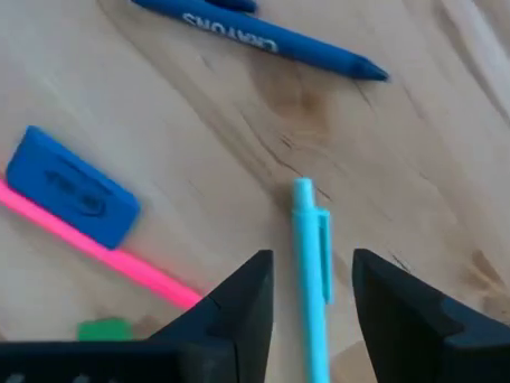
fingers to the teal pen forward along the tool axis: 26 millimeters
offset from gripper axis to the teal pen: 0 millimeters to the left and 4 millimeters up
